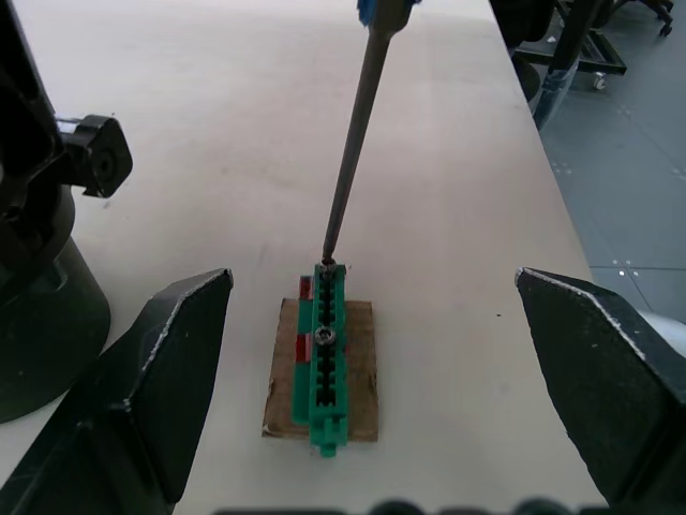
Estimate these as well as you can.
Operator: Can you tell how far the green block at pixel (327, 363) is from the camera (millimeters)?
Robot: 103 millimeters
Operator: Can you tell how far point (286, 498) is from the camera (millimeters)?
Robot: 92 millimeters
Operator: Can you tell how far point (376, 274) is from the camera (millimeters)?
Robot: 137 millimeters
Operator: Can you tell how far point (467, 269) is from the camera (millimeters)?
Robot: 140 millimeters
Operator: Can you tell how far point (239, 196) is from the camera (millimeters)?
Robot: 160 millimeters
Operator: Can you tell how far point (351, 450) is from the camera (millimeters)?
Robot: 100 millimeters
